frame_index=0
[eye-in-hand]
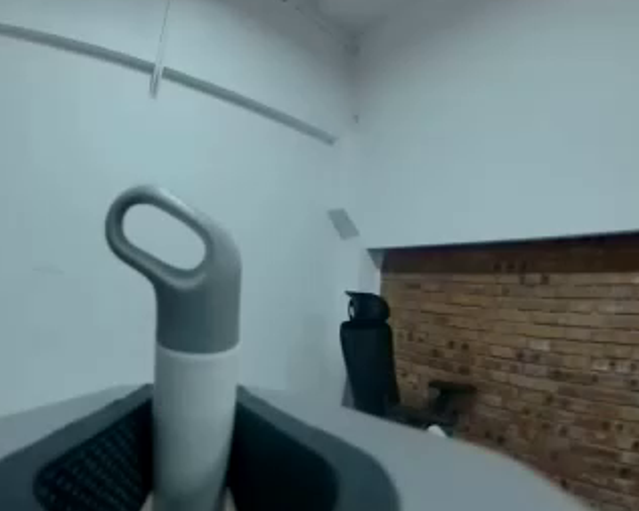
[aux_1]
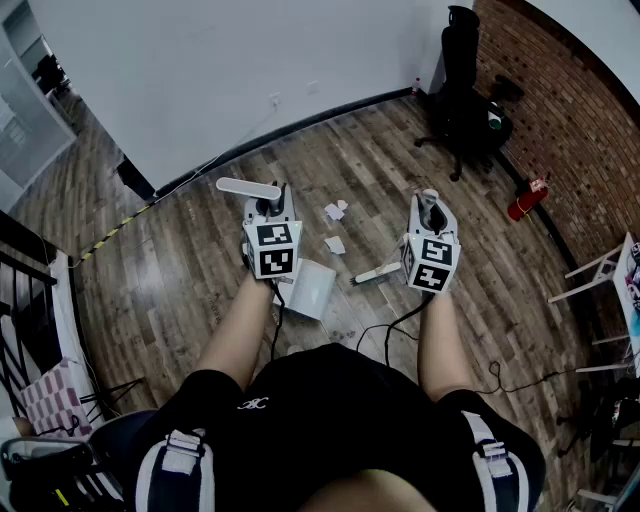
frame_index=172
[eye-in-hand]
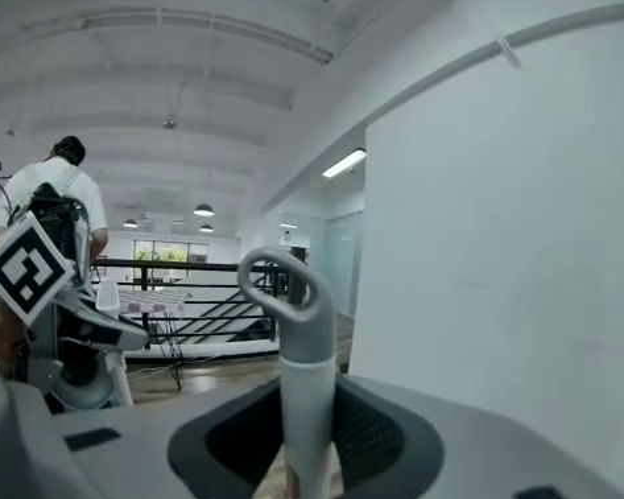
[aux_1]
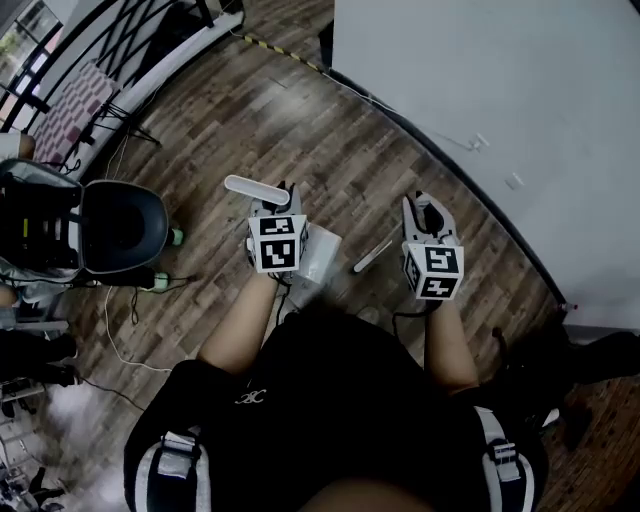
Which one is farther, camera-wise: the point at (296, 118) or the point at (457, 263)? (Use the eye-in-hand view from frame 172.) The point at (296, 118).
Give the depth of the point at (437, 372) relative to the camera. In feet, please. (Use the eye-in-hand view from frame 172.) 2.3 feet.
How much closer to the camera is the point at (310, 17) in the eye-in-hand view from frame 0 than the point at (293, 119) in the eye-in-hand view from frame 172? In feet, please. 2.3 feet.
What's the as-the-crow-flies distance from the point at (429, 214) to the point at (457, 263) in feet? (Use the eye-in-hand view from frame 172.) 0.9 feet.
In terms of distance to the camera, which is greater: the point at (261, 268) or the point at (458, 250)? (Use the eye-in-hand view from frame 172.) The point at (261, 268).
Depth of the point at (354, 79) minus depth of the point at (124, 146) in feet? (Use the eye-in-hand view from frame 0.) 3.5 feet.
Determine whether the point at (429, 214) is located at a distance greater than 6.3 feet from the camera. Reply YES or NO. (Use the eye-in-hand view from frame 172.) NO.
